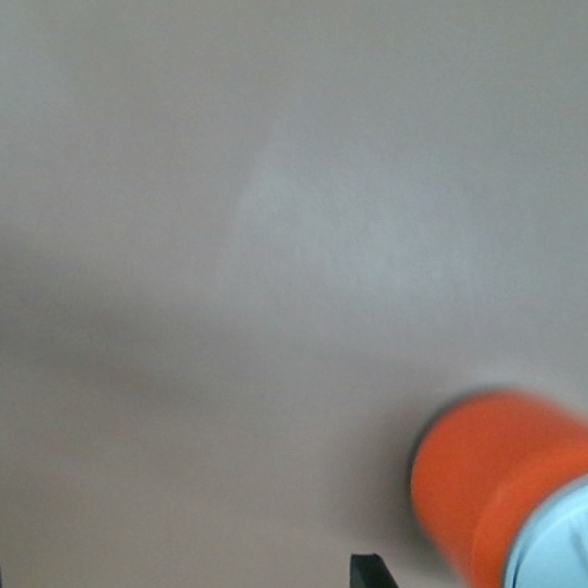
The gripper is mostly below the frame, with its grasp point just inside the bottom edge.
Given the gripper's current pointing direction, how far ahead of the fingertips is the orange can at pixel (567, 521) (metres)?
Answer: 0.215
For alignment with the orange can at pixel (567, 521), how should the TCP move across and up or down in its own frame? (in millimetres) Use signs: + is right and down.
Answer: [+246, +80]
